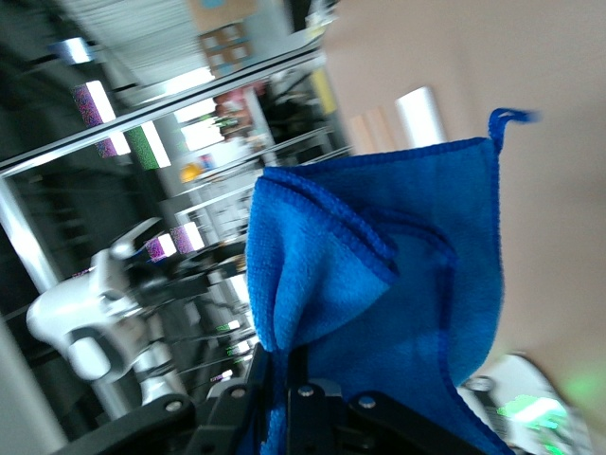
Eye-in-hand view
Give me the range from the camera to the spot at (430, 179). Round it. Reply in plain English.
The depth at the spot at (430, 179) is 17 centimeters.

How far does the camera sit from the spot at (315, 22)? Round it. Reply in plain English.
The estimated depth of the spot at (315, 22) from the camera is 105 centimeters.

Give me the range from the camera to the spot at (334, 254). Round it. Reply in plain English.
The spot at (334, 254) is at a depth of 14 centimeters.

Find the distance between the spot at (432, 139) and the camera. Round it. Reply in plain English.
From the lens, the spot at (432, 139) is about 75 centimeters away.

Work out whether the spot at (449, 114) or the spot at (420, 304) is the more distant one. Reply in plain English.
As for the spot at (449, 114) and the spot at (420, 304), the farther away is the spot at (449, 114).

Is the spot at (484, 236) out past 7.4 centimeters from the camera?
Yes

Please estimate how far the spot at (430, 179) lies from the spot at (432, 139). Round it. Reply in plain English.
Between the spot at (430, 179) and the spot at (432, 139), the distance is 64 centimeters.

